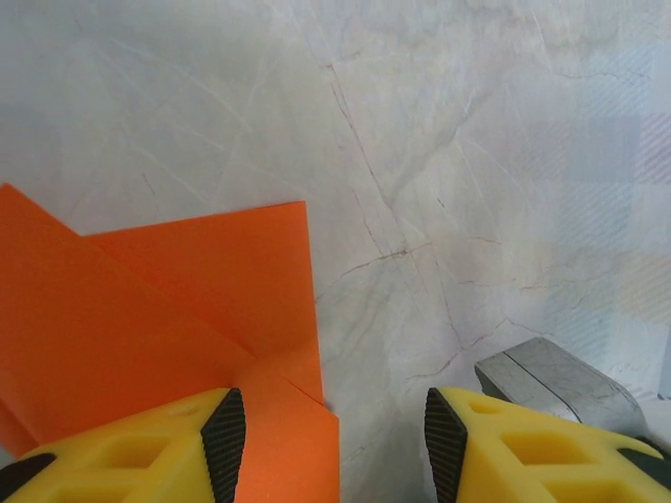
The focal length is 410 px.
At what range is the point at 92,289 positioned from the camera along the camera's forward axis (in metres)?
0.073

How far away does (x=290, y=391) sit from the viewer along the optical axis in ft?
0.339

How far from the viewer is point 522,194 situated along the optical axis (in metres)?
0.176

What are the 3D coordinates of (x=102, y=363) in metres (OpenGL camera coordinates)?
(-0.042, -0.020, -0.075)

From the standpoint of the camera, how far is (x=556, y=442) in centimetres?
6.7

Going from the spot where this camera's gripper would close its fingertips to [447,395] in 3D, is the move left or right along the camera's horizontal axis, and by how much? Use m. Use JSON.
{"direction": "right", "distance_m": 0.023}

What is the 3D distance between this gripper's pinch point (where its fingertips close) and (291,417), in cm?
1.7

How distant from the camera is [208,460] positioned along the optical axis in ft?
0.230

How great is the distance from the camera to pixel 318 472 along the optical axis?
112 millimetres

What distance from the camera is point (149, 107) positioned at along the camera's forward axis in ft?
0.244

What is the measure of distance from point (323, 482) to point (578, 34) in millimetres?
218

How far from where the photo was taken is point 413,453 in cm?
14.8

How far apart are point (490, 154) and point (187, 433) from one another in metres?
0.137

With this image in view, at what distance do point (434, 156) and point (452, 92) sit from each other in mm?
22

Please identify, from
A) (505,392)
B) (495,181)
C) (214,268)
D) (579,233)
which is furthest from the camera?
(579,233)

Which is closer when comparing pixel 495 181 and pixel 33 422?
pixel 33 422

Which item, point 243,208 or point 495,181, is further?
point 495,181

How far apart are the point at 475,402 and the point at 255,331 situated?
5.0 centimetres

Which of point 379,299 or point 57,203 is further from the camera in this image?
point 379,299

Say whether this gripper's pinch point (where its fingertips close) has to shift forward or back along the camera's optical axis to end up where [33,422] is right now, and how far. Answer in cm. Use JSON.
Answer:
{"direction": "back", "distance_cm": 2.3}

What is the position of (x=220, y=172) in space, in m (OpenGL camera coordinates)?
(-0.023, 0.017, -0.085)

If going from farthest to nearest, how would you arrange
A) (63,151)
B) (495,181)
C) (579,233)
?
(579,233) > (495,181) > (63,151)

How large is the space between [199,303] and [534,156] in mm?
157

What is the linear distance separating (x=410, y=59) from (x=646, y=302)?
1.208ft

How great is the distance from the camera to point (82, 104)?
0.222 ft

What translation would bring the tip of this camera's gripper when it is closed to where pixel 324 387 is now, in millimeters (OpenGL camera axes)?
(-2, -2, -21)

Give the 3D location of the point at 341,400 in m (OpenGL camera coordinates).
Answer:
(0.003, -0.043, -0.119)
